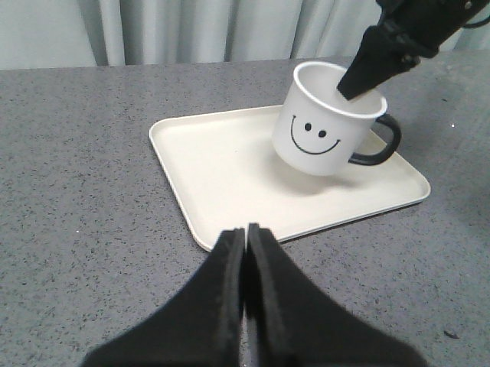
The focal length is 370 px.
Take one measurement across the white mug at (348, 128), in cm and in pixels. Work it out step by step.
Actual span ≈ 13.1 cm
Endpoints: (282, 105), (397, 145)
Span in the image = √((397 - 282)² + (145 - 105)²) = 122 px
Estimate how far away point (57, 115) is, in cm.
46.5
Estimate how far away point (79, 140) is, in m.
0.437
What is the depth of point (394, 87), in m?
0.691
